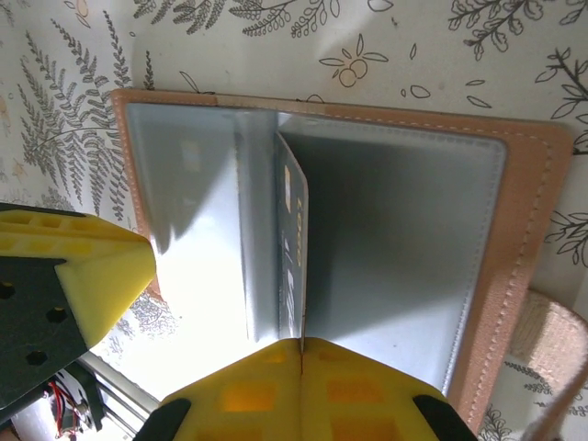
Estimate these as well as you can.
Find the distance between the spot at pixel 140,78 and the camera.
around 14.6 centimetres
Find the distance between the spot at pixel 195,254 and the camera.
around 14.7 centimetres
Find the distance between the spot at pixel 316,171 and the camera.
around 11.0 centimetres
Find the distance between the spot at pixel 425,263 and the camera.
around 10.1 centimetres
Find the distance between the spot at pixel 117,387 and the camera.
around 29.2 centimetres
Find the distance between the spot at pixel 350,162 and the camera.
around 10.3 centimetres
